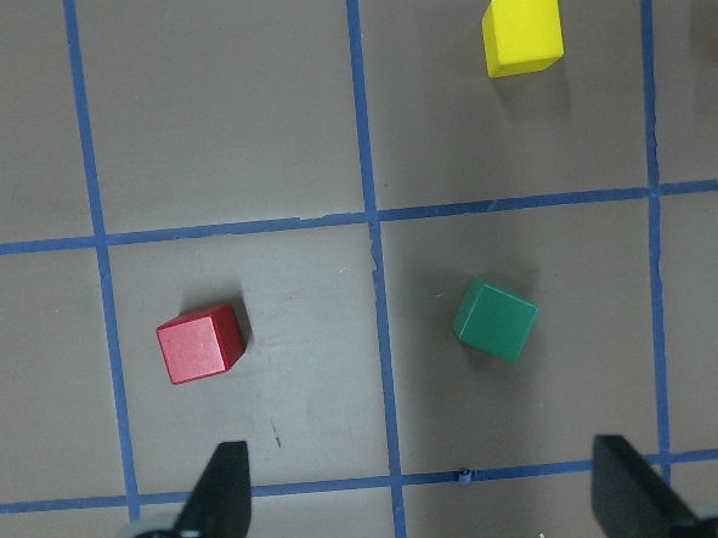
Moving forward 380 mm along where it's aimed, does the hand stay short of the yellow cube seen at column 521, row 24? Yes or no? no
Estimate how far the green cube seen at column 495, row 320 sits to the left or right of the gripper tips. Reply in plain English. The TCP must translate sideways to align with the green cube seen at column 495, row 320, by 84 mm to the right.
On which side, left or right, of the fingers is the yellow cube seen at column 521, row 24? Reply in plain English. To reach the yellow cube seen at column 521, row 24, the hand has to go right.
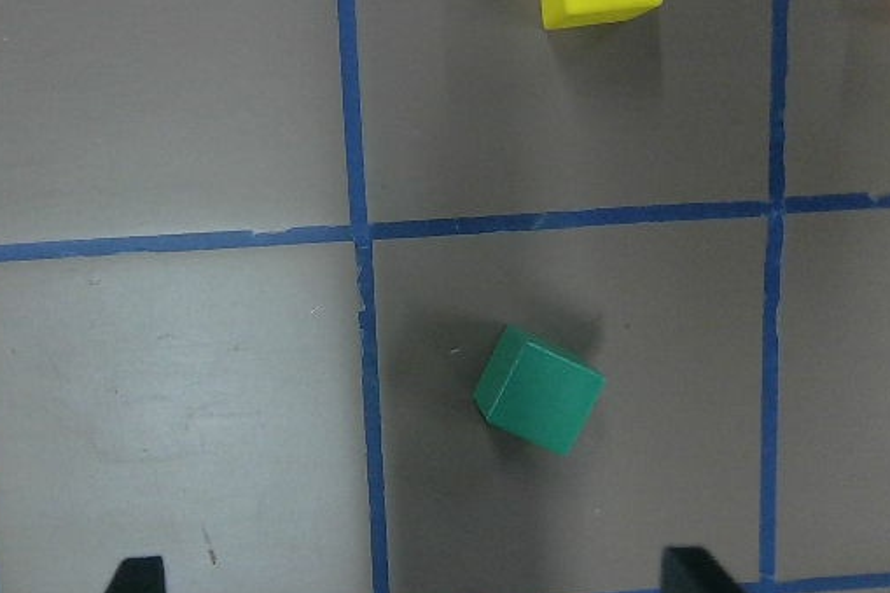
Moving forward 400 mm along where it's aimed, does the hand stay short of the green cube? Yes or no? no
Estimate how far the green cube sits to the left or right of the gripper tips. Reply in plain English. The TCP must translate sideways to align with the green cube, by 91 mm to the right.
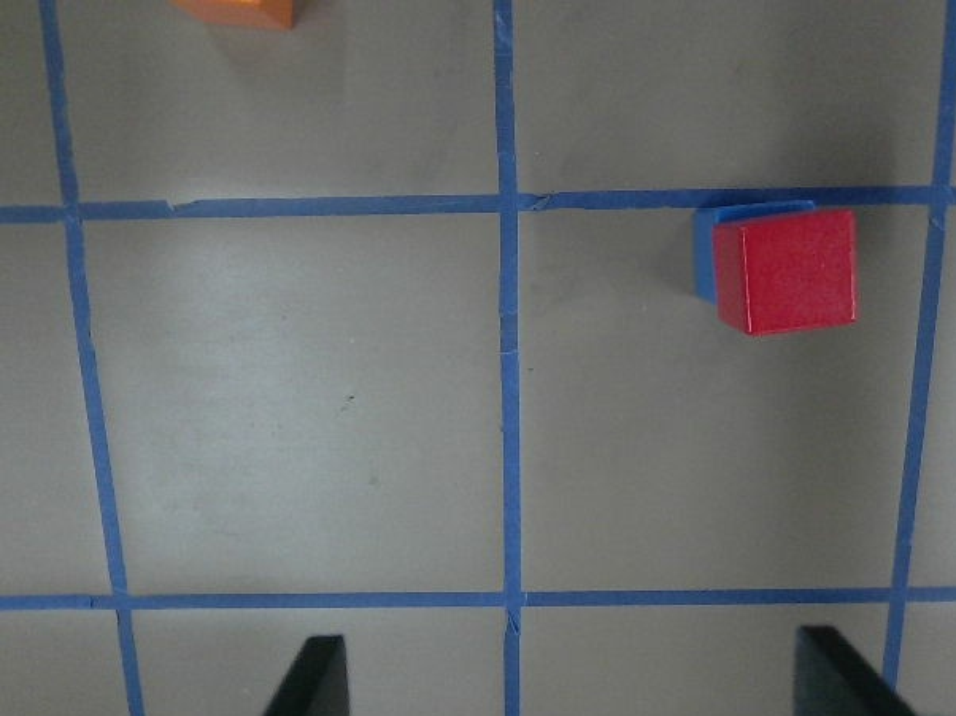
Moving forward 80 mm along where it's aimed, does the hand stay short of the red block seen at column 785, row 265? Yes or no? yes
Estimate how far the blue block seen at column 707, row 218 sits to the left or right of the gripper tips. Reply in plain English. The TCP must translate sideways to align with the blue block seen at column 707, row 218, by 87 mm to the right.
